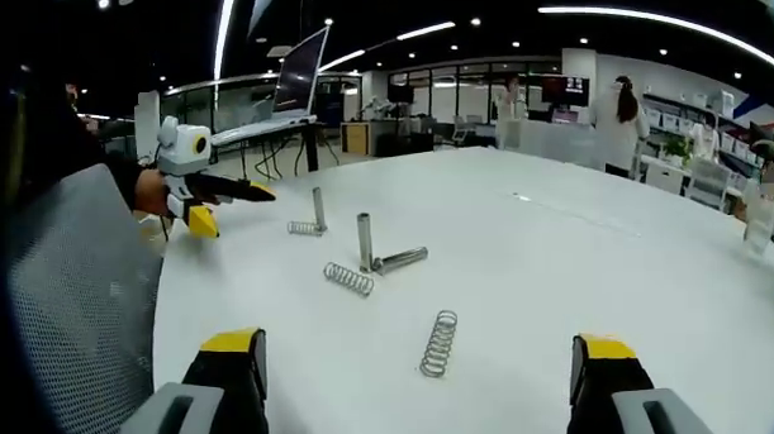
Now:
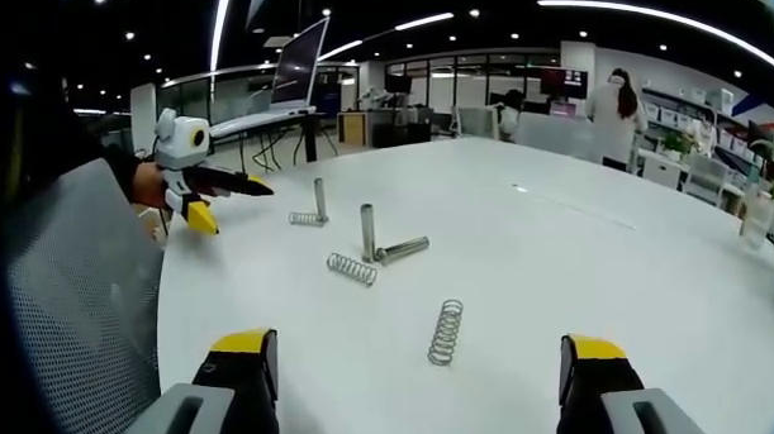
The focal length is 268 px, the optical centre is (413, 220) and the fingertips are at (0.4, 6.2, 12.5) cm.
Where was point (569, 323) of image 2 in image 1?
[571, 326]
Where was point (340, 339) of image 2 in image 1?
[334, 349]
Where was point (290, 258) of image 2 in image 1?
[287, 267]
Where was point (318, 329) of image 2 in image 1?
[313, 338]
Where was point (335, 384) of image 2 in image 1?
[328, 392]
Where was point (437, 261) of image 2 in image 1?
[435, 271]
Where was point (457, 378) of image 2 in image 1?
[453, 387]
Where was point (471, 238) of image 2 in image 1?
[470, 248]
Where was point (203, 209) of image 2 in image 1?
[204, 214]
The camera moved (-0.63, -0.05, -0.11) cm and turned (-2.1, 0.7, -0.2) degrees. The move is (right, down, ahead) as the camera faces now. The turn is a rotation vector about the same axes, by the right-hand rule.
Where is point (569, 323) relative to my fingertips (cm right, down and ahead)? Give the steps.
In image 1: (571, 326)
Lens distortion: too large to triangulate
Depth ≈ 17.9 cm
Right of the camera ≈ 12.6 cm
Down from the camera ≈ 8.4 cm
Offset = (right, down, depth) − fingertips = (12.6, 8.4, 17.9) − (0.4, 6.2, 12.5) = (12.2, 2.2, 5.4) cm
Between the fingers? no
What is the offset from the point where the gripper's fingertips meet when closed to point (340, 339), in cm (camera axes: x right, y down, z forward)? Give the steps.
In image 1: (334, 349)
Lens distortion: too large to triangulate
Depth ≈ 17.2 cm
Right of the camera ≈ -5.2 cm
Down from the camera ≈ 8.5 cm
Offset = (right, down, depth) − fingertips = (-5.2, 8.5, 17.2) − (0.4, 6.2, 12.5) = (-5.6, 2.3, 4.7) cm
Between the fingers? no
